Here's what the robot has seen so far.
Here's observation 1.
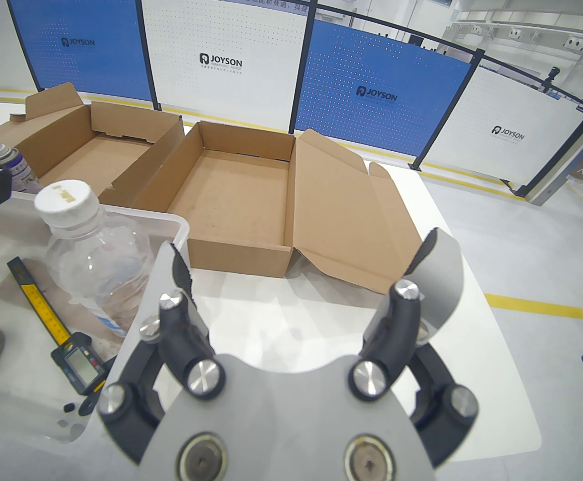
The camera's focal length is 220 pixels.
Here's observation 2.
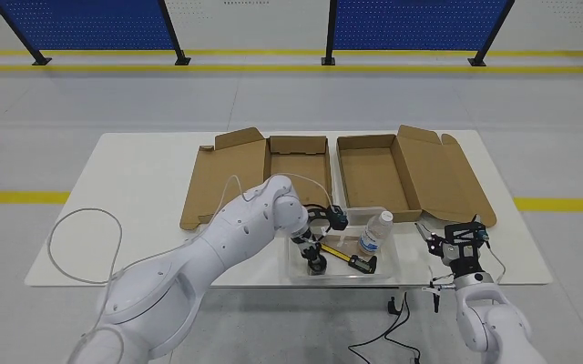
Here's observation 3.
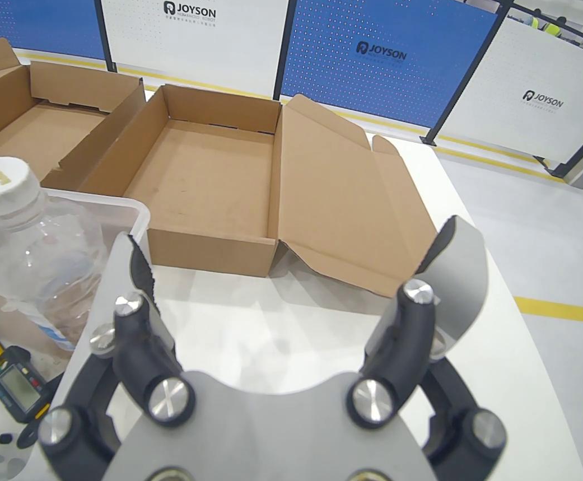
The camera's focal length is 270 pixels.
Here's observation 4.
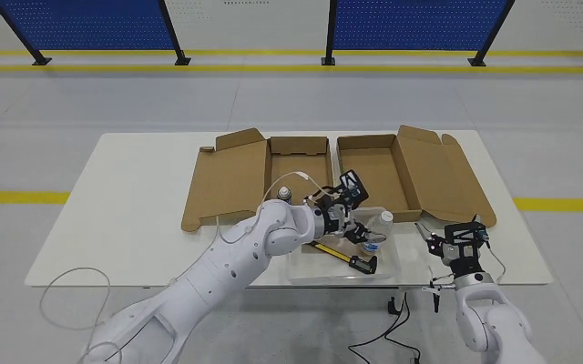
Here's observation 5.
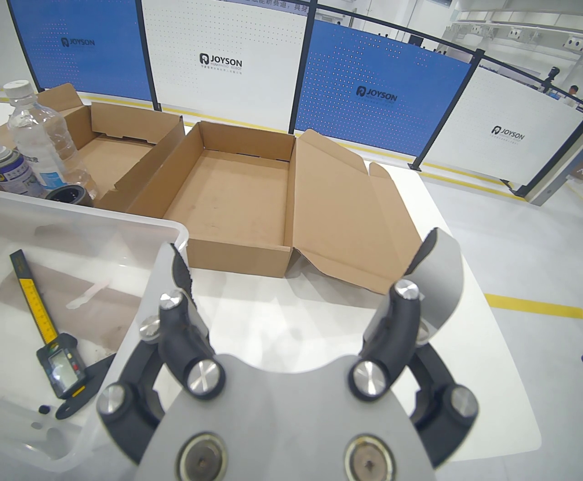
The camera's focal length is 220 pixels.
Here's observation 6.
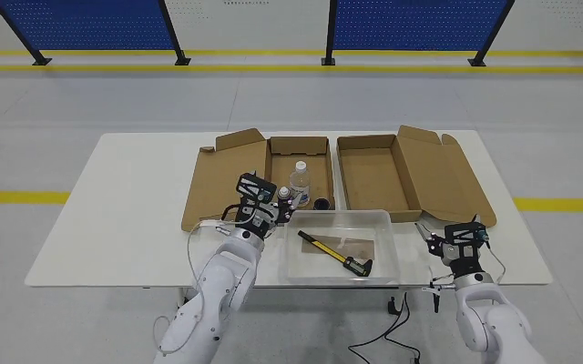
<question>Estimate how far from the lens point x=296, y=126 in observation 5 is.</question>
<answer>I'd say 234.1cm.</answer>
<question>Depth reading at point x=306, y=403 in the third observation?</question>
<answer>The camera is 6.0cm from point x=306, y=403 in the third observation.</answer>
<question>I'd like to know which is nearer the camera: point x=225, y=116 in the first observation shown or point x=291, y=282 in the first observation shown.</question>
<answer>I'd say point x=291, y=282 in the first observation shown.</answer>
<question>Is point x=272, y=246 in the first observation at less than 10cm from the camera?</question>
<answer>no</answer>
